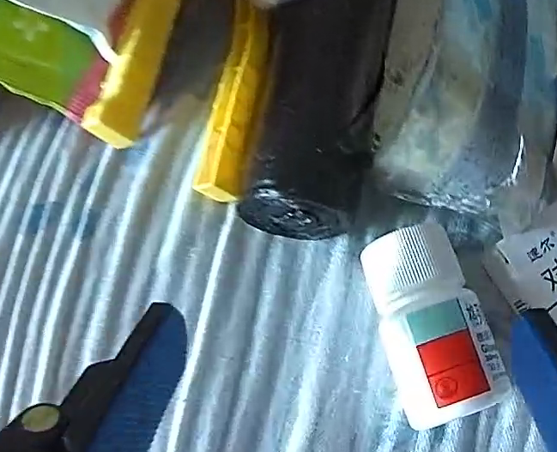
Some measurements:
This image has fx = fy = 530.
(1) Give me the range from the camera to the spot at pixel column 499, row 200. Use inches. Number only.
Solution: 5.5
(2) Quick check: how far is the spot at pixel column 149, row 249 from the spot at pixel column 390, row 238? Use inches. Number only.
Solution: 3.3
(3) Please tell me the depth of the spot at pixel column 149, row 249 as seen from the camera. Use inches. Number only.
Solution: 7.2
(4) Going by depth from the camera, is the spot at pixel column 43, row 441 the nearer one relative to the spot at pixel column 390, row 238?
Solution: yes
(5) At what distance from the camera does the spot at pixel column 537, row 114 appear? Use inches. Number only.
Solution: 5.1
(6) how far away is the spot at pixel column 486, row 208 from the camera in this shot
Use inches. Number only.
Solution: 5.6
